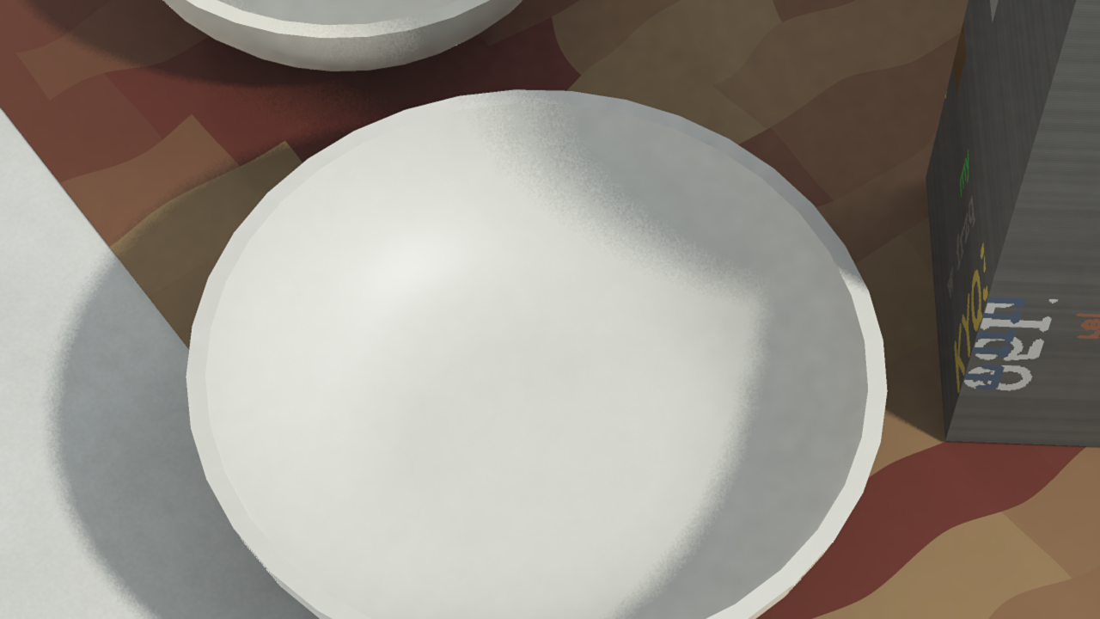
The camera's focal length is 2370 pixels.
Query: How far off is point <234, 169> from point <780, 27>?
Options: 0.11 m | 0.06 m | 0.04 m
Result: 0.11 m
Query: Say the depth of the bowl located at <536, 370>.
Options: 1.83 m | 1.11 m | 0.41 m | 0.67 m
Result: 0.41 m
Query: Range to point <545, 179>?
Options: 0.41 m | 0.77 m | 1.42 m | 2.64 m
Result: 0.41 m
Query: Let me know how far beyond point <1066, 167> point <712, 419> sits along the viewing direction.
Options: 0.06 m | 0.23 m | 0.45 m | 0.12 m
Result: 0.06 m
Query: Along the viewing direction, how far away is point <780, 27>?
Options: 0.96 m | 2.00 m | 0.46 m | 0.22 m
Result: 0.46 m
